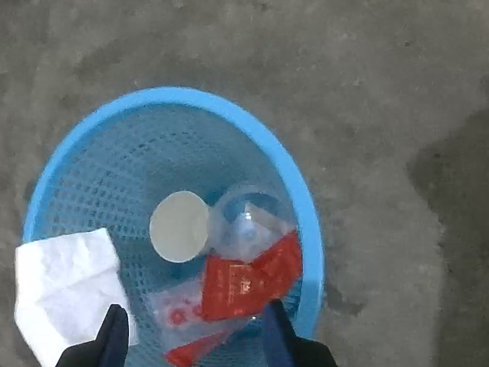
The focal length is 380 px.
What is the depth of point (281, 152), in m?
0.201
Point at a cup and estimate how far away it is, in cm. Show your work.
Pixel: (180, 227)
Opposite edges: (179, 191), (179, 263)
Apparent size = 263 - 191 = 72 px
True size: about 7.4 cm
Depth = focal length * true size / apparent size = 380 * 7.4 / 72 = 39.1 cm
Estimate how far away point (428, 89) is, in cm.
35.7
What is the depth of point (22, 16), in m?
0.767
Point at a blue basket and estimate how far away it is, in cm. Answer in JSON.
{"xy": [75, 198], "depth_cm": 33.2}
